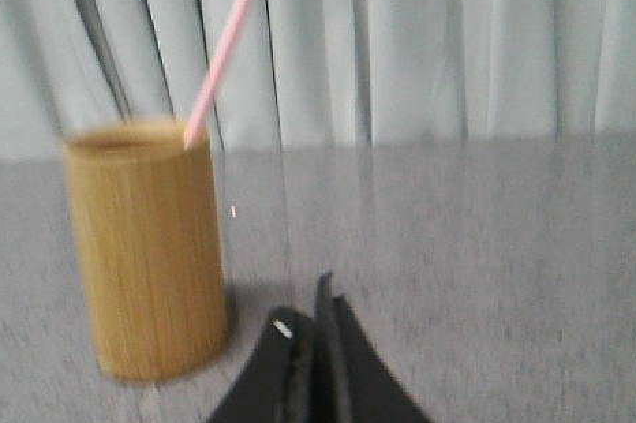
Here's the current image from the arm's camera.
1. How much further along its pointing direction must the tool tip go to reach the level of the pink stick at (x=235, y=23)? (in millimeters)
284 millimeters forward.
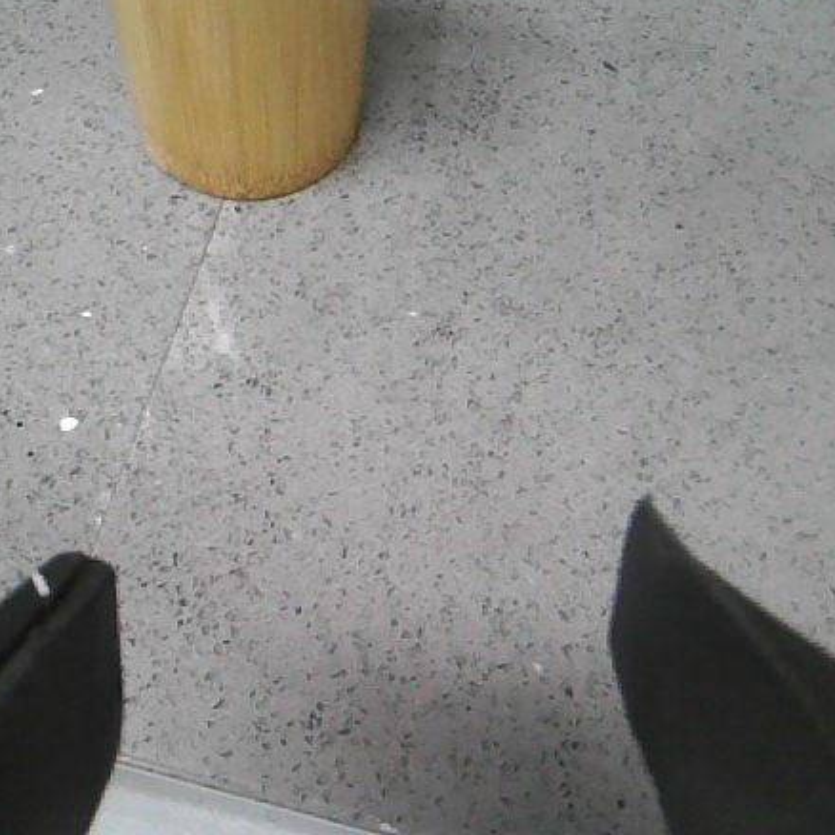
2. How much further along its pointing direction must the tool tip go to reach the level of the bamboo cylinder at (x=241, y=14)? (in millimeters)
172 millimeters forward.
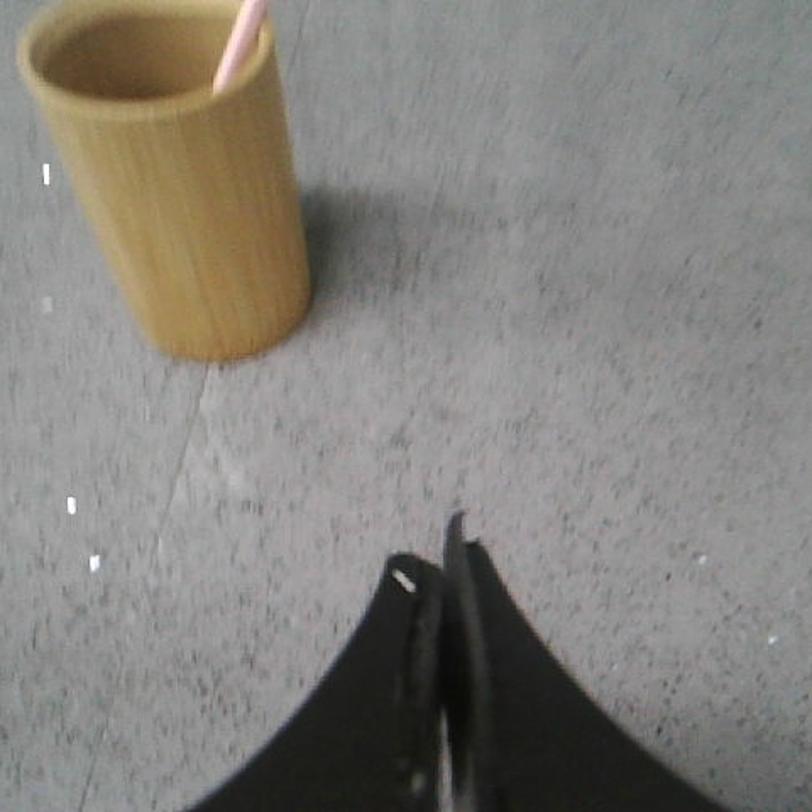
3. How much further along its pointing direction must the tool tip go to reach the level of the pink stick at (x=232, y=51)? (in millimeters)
201 millimeters forward.
